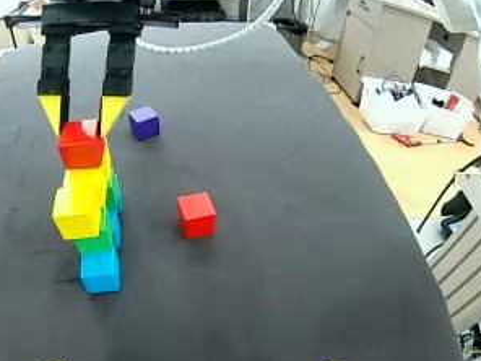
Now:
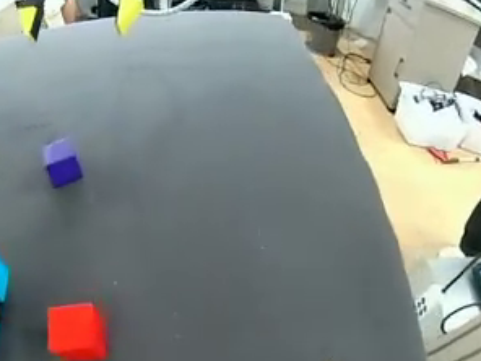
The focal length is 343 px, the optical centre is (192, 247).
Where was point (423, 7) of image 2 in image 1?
[381, 8]
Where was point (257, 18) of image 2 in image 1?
[249, 27]
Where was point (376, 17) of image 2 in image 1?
[336, 20]
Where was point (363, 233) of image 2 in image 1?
[354, 161]
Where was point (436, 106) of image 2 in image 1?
[396, 96]
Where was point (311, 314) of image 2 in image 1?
[333, 203]
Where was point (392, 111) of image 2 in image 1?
[356, 104]
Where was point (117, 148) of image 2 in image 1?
[177, 117]
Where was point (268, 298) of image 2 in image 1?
[306, 195]
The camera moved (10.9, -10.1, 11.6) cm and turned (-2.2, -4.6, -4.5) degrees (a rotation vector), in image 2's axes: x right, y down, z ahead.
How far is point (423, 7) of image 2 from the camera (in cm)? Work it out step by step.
In image 1: (381, 8)
Lens distortion: too large to triangulate
Estimated depth ≈ 105.9 cm
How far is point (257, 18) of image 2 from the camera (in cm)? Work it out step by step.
In image 1: (249, 27)
Lens distortion: too large to triangulate
Estimated depth ≈ 54.1 cm
